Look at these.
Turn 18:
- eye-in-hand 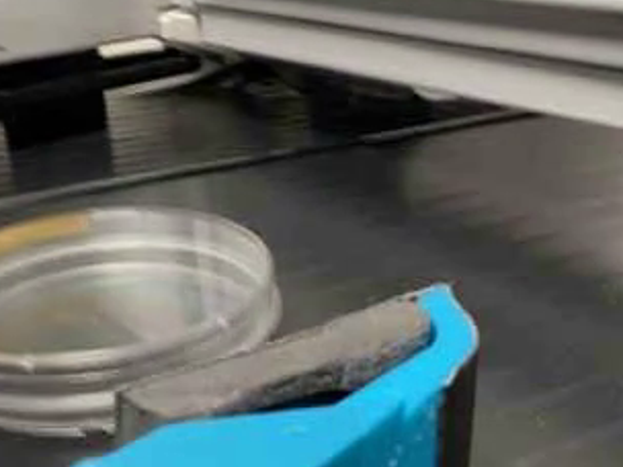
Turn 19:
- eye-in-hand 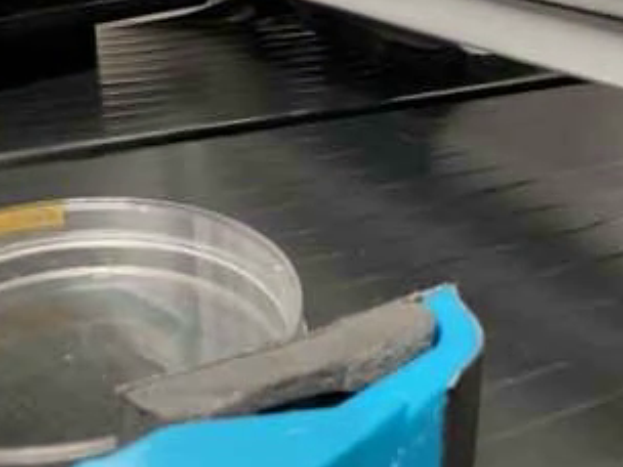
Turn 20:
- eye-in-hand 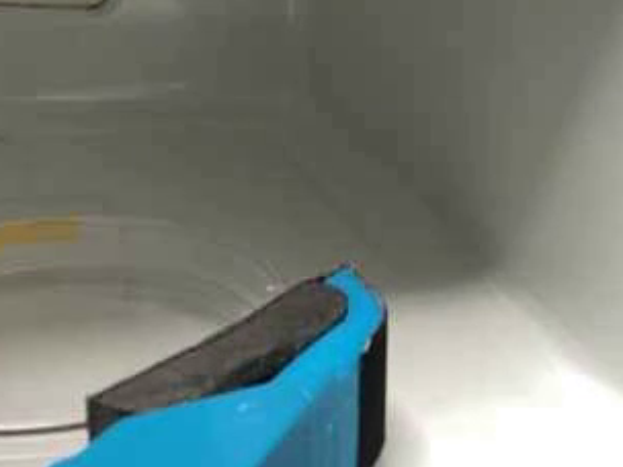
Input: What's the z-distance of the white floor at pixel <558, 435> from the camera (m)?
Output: ~0.218 meters
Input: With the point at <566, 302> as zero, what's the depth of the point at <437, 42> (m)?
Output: ~0.055 meters
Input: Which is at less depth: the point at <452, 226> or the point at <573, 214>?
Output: the point at <573, 214>
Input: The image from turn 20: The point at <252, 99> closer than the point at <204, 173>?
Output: no
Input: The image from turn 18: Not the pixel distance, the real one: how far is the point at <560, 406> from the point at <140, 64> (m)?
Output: ~0.345 meters
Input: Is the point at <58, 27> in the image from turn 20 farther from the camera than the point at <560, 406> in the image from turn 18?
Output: yes
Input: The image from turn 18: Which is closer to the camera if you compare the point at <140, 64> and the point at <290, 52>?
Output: the point at <290, 52>
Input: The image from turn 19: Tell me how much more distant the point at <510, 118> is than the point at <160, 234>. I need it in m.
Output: ~0.133 meters
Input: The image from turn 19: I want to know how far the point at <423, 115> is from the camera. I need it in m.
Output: ~0.361 meters
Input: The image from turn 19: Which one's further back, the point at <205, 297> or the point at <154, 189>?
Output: the point at <154, 189>
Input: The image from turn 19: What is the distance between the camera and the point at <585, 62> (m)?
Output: ~0.272 meters
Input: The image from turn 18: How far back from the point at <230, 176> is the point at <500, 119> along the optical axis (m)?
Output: ~0.077 meters
